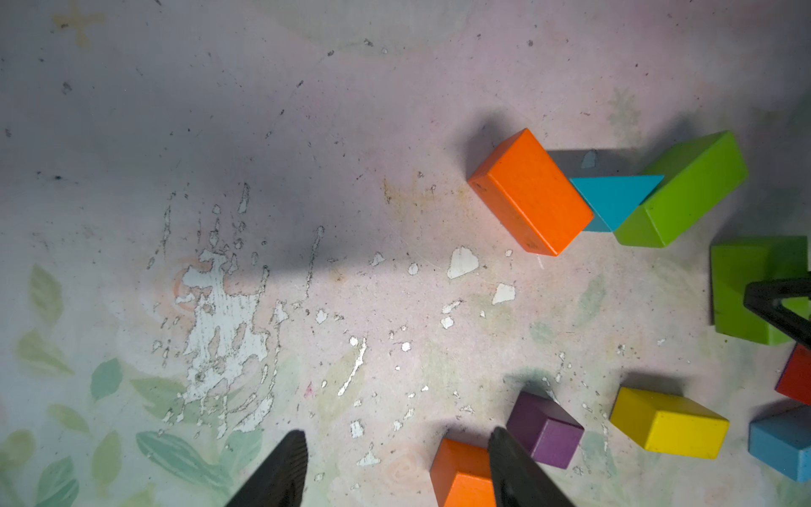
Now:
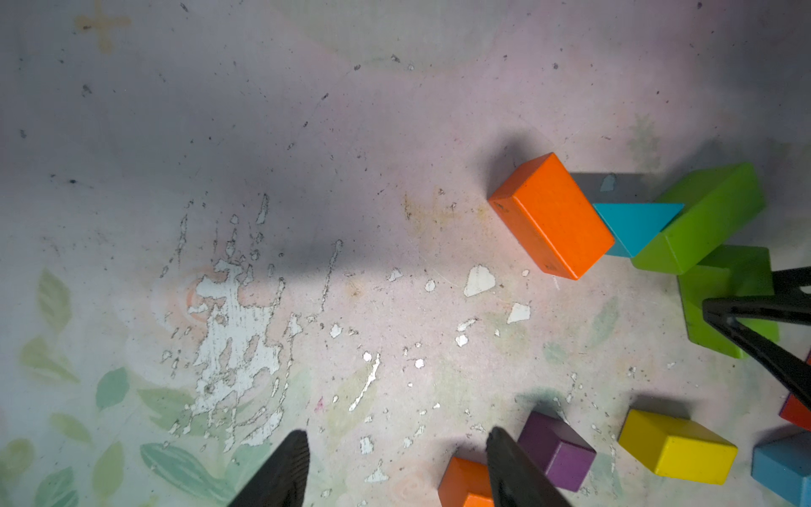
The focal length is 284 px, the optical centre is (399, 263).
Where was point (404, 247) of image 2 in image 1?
[385, 231]
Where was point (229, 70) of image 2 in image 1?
[204, 61]
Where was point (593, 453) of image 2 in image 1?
[581, 429]
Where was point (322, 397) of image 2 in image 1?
[310, 383]
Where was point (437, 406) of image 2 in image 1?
[426, 388]
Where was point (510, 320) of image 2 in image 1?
[494, 300]
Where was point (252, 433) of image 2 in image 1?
[244, 419]
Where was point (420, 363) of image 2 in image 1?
[406, 346]
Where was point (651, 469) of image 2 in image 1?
[642, 445]
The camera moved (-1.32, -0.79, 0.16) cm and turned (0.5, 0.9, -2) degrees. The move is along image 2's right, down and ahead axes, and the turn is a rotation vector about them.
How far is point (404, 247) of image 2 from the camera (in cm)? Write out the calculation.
Match in image 1: (385, 231)
Lens distortion: small
Corrected for the turn = (385, 231) rotated by (-0.5, -0.9, 2) degrees = (382, 233)
Shift in x = 382 − 404 = -22 px
Pixels from centre = 382 − 399 = -17 px
Depth = (focal length × move right − pixels from centre × move ahead) ÷ shift = (284 × (-1.32) − (-17) × 0.16) ÷ (-22) = (-374.88 − (-2.72)) ÷ (-22) = -372.16 ÷ (-22) = 16.9 cm
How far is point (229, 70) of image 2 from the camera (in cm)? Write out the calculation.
Match in image 1: (204, 61)
Lens distortion: small, but non-square pixels can throw off triangulation
Estimated depth ≈ 14.3 cm
